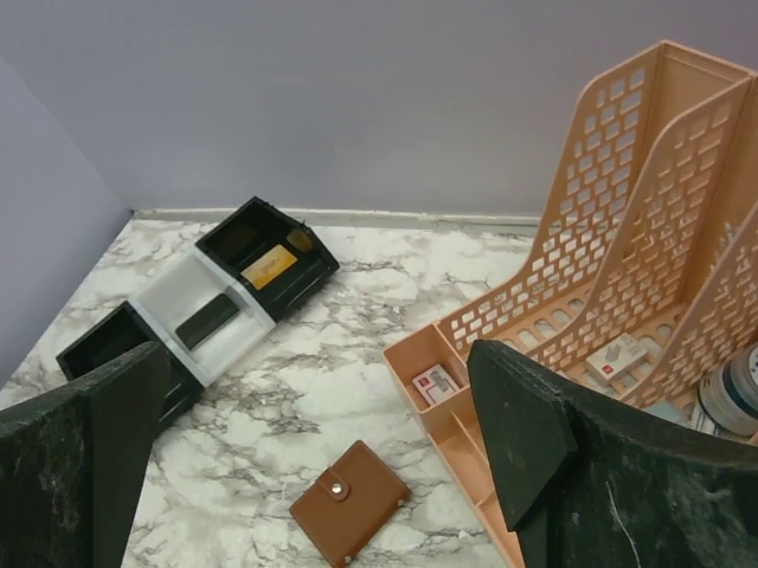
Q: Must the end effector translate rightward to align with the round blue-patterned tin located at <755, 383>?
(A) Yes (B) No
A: (A) Yes
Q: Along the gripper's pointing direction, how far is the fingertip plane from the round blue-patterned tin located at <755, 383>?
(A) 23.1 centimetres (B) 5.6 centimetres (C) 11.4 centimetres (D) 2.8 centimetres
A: (C) 11.4 centimetres
